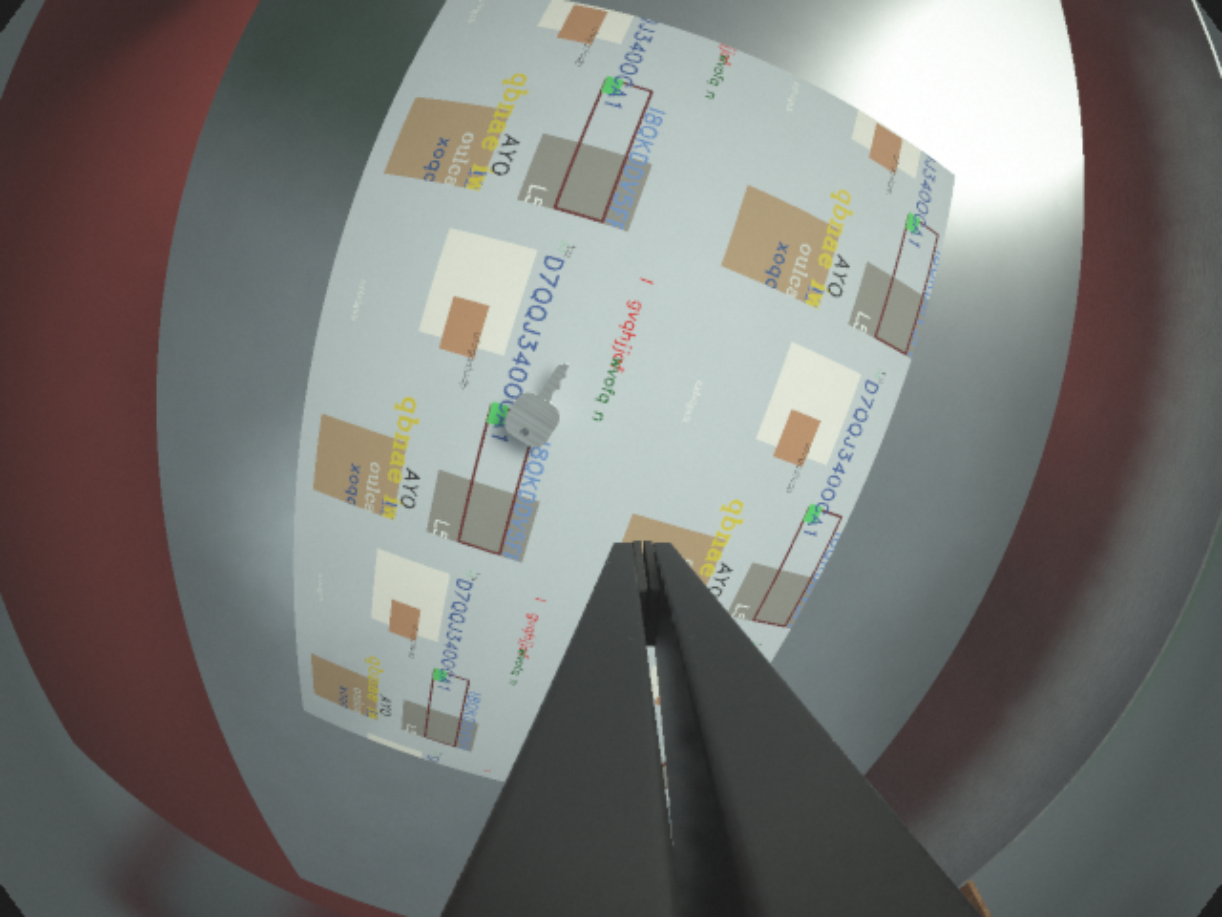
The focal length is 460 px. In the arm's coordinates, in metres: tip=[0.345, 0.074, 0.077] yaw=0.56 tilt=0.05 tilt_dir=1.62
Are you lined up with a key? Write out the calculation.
Key: at (535, 411)
Where the gripper would land: (621, 462)
Error right in the image ≈ -0.041 m
Error up in the image ≈ 0.025 m
Image right, in the arm's axes = (cos(yaw), sin(yaw)) = (cos(0.56), sin(0.56)) = (0.847, 0.531)
Image up, in the arm's axes = (-sin(yaw), cos(yaw)) = (-0.531, 0.847)
Move = error right · image right + error up · image up = -0.041 · (0.847, 0.531) + 0.025 · (-0.531, 0.847) = (-0.048, -0.001) m
Goal = tip + move = (0.345, 0.074) + (-0.048, -0.001) = (0.297, 0.073) m
Length of the move = √((-0.048)² + (-0.001)²) = 0.048 m
Lined up (within 0.02 m)? 0.048 ≥ 0.02, so no
